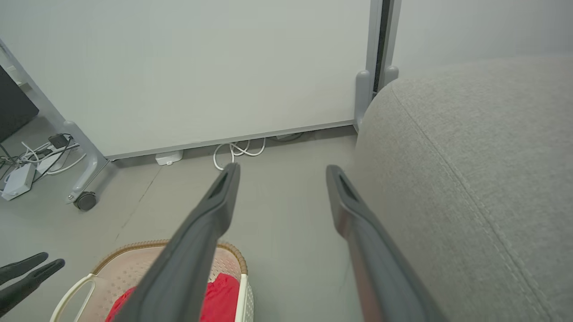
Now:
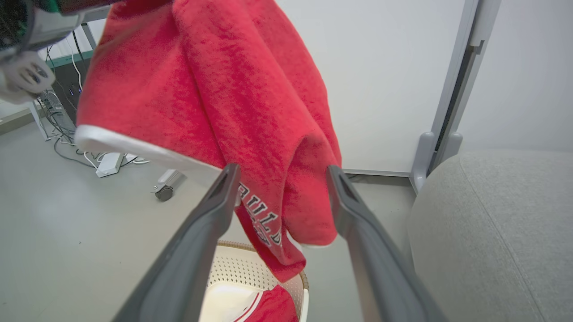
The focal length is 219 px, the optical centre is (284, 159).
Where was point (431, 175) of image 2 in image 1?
[366, 112]
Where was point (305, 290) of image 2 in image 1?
[243, 276]
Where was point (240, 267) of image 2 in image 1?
hidden
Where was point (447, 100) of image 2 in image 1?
[376, 29]
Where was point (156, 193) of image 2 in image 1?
[73, 203]
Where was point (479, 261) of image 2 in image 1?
[423, 197]
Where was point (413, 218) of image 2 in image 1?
[356, 164]
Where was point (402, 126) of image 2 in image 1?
[335, 69]
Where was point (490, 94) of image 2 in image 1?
[419, 15]
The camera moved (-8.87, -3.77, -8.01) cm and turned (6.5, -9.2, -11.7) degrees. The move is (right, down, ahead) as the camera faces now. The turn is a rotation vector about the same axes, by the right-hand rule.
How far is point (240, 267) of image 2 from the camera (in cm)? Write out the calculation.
Match in image 1: hidden, so can't triangulate
Depth by eye ≈ 52.5 cm
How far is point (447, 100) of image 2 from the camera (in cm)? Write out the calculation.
Match in image 1: (376, 29)
Lens distortion: small
Without the rotation = (376, 29) rotated by (-6.5, 9.2, 11.7) degrees = (438, 75)
Parallax in y = 75 - 100 = -25 px
Pixels from centre = 75 - 159 = -84 px
Depth = (focal length * move down - pixels from centre * move ahead) / parallax = (219 * (-3.77) - (-84) * (-8.01)) / (-25) = (-825.63 - 672.84) / (-25) = -1498.47 / (-25) = 59.9 cm
